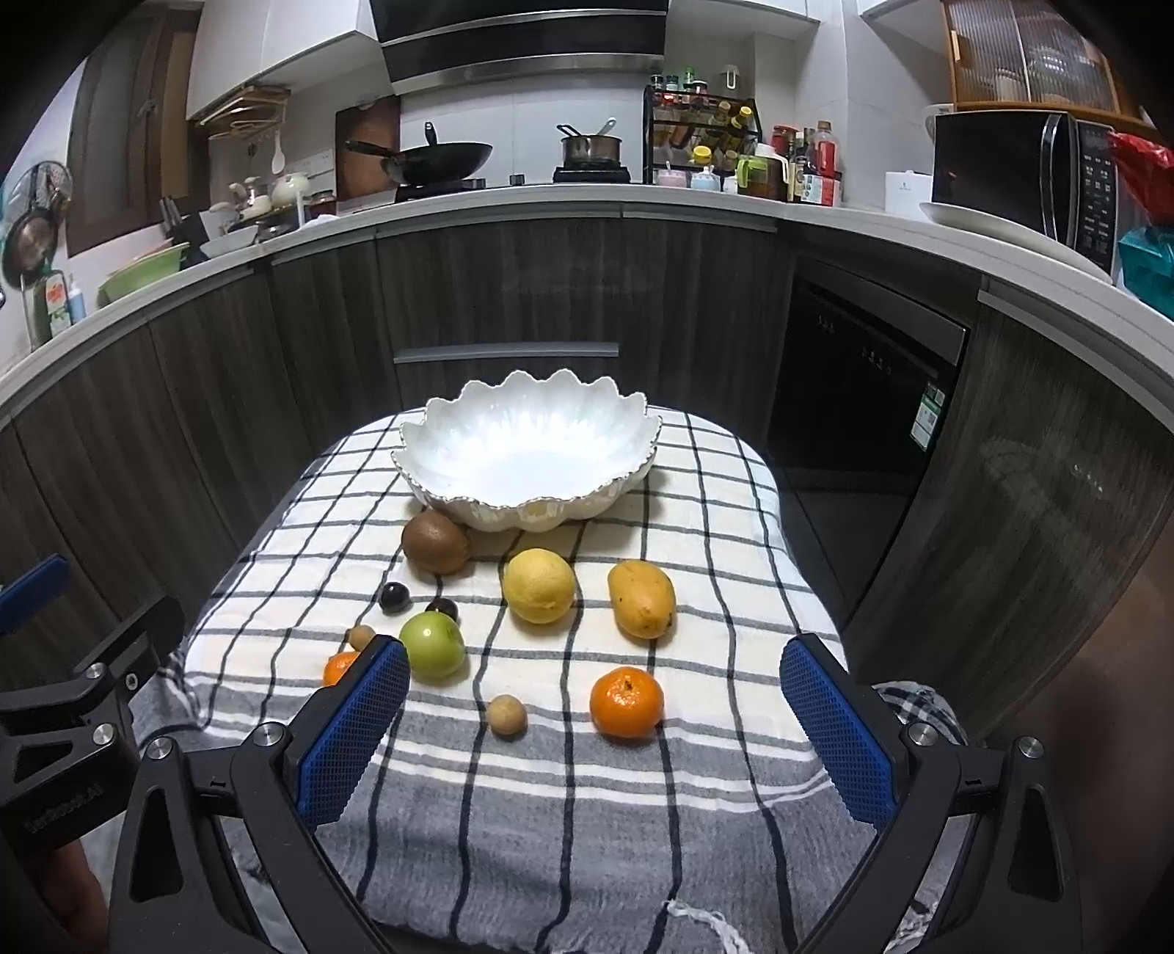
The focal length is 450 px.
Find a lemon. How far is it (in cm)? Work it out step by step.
Pixel: (536, 581)
Endpoints: (538, 548), (538, 623)
Apparent size = 623 - 548 = 75 px
Actual size ~ 5.6 cm
Depth = focal length * actual size / apparent size = 450 * 5.6 / 75 = 33.6 cm
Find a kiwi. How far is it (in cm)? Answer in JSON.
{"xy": [434, 541], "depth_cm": 36.5}
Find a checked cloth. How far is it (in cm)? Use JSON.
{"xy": [560, 836], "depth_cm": 21.3}
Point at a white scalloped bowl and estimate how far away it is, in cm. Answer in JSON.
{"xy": [523, 452], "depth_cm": 54.4}
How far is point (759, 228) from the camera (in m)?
0.84
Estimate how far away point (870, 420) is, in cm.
61.9
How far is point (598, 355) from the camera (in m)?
1.05
